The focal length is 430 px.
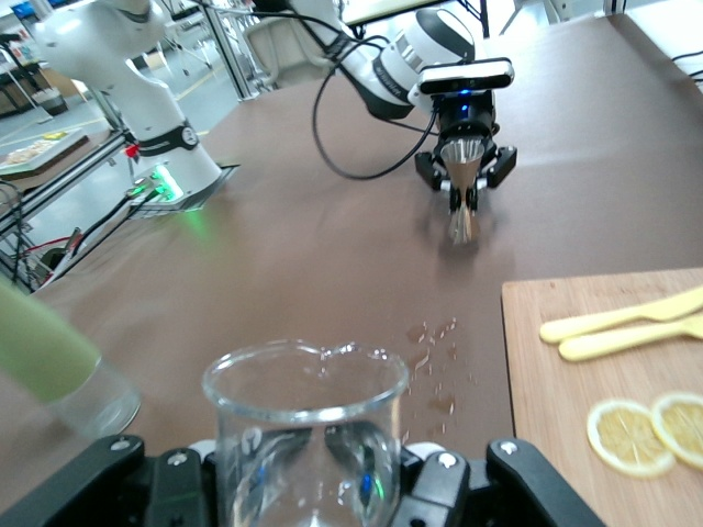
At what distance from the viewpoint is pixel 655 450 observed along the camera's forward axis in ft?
1.016

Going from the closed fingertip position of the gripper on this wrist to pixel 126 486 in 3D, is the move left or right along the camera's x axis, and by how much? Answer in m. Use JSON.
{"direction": "left", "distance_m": 0.044}

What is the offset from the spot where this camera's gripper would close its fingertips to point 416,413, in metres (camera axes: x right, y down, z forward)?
(0.071, 0.083, 0.245)

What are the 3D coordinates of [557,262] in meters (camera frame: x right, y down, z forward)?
(0.243, -0.003, 0.507)

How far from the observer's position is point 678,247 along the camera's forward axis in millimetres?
474

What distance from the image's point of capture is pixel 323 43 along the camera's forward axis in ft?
2.222

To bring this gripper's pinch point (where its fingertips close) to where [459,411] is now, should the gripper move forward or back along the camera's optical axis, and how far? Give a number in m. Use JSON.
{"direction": "forward", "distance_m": 0.235}

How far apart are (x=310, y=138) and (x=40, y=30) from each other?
54.5 cm

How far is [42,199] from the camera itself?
1437mm

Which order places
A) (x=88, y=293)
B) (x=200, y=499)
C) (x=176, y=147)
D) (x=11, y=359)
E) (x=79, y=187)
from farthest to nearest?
(x=79, y=187) > (x=176, y=147) > (x=88, y=293) > (x=11, y=359) > (x=200, y=499)

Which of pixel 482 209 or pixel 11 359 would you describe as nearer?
pixel 11 359

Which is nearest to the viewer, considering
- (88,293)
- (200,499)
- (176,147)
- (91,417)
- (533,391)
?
(200,499)

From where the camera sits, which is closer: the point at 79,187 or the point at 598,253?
the point at 598,253

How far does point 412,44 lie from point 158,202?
65.4 centimetres

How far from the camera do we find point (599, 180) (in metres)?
0.607

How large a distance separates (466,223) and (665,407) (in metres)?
0.301

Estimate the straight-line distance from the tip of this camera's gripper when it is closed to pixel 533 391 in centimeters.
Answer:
27.5

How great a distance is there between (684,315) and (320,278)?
418 mm

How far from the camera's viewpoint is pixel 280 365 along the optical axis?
16.4 centimetres

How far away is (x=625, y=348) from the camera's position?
1.242 ft

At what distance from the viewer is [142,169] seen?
934 mm

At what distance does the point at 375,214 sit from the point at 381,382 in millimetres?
555

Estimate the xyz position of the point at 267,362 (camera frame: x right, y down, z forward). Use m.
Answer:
(-0.034, 0.039, 0.168)

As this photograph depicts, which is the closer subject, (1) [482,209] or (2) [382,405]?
(2) [382,405]

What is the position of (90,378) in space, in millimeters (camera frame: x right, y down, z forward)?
(-287, 123, 458)

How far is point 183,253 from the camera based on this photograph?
2.552 feet

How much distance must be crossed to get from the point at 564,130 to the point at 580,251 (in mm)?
333
